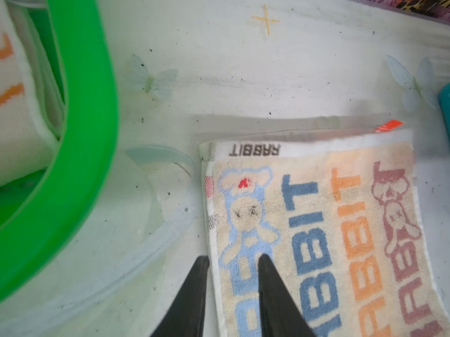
Relative to where the hand is now, is the lettered towel seen at (317, 203) left or right? Use a full sentence. To reach the lettered towel seen at (317, 203), the hand has to go right.
I need the approach-axis distance from the fingertips to the lettered towel seen at (317, 203). Use a full sentence. Counting only the direction the gripper points, the lettered towel seen at (317, 203) is ahead of the jaw tips by 4.0 in.
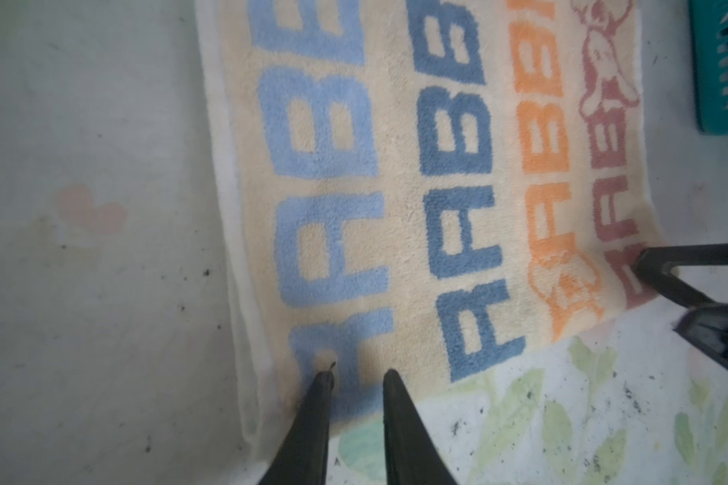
Relative to where the hand is now, is the lettered towel seen at (439, 224) left or right? Use a full sentence. To reach the lettered towel seen at (439, 224), the hand has to go right.
I need the approach-axis distance from the fingertips to the lettered towel seen at (439, 224). Use a full sentence. Counting only the direction the gripper points, the lettered towel seen at (439, 224) is ahead of the jaw tips by 1.6 in.
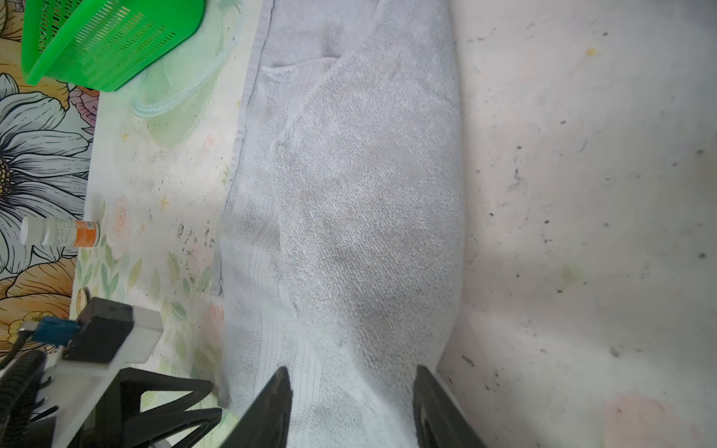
I need the approach-axis distance from the fingertips to the light grey towel seen at (342, 241). Use a full sentence. Counting only the direction the gripper points, the light grey towel seen at (342, 241) is ahead of the jaw tips by 3.1 in.
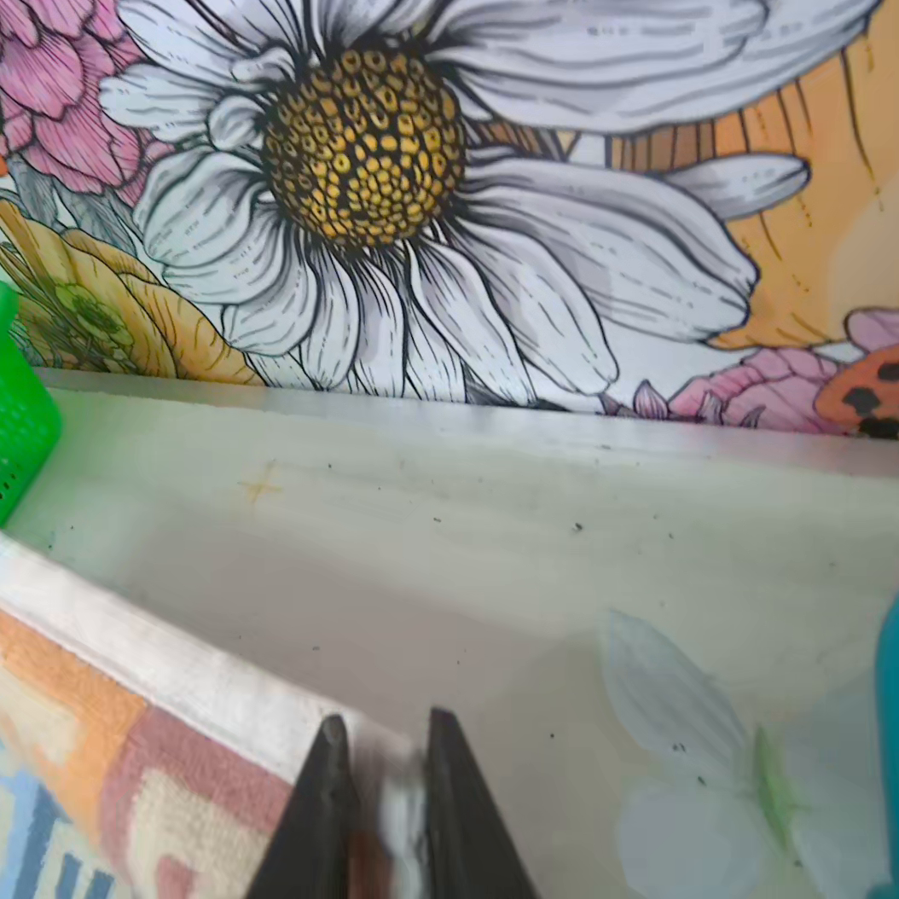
I need the approach-axis distance from the fingertips to the lettered towel seen at (92, 704). Use a full sentence. Counting only the direction the gripper points, the lettered towel seen at (92, 704) is ahead of the jaw tips by 1.4 in.
